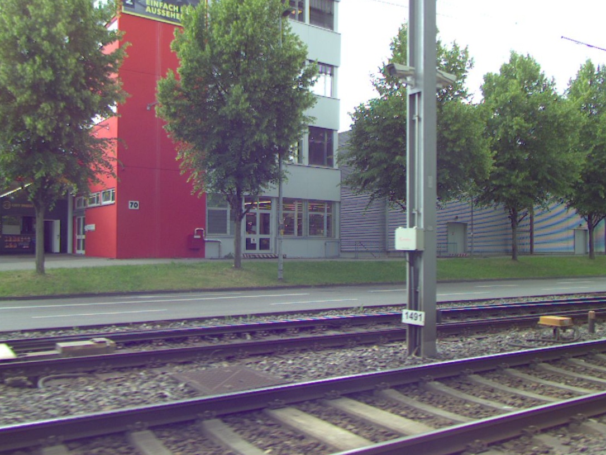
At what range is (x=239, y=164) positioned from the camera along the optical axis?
884 inches

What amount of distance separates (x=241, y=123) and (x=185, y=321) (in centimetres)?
1505

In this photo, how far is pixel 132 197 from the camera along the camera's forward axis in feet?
91.4

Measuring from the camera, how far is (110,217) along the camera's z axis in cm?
2763

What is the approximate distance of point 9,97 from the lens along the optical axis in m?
17.6

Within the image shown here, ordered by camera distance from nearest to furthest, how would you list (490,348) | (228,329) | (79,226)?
1. (490,348)
2. (228,329)
3. (79,226)

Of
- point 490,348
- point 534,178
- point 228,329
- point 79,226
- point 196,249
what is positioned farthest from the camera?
point 534,178

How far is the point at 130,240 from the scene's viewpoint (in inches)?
1095

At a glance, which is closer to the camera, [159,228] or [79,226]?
[159,228]

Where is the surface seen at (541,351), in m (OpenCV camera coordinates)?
(2.99, 1.53, 7.57)

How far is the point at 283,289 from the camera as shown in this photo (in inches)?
733

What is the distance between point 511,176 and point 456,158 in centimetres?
621

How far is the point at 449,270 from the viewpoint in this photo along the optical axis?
98.0ft

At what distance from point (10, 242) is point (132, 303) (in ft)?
77.3

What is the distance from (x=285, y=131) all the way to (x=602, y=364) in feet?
58.6

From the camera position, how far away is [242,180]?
22.3m

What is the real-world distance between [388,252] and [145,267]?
19764 millimetres

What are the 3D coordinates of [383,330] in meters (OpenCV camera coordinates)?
(1.16, 1.48, 8.50)

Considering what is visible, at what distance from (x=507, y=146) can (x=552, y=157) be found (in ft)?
8.61

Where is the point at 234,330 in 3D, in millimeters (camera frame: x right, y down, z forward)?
(-1079, 1550, 8578)

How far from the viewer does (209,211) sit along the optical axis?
102 ft

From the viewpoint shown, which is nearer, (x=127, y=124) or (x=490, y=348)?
(x=490, y=348)

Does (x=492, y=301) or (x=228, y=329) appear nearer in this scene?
(x=228, y=329)
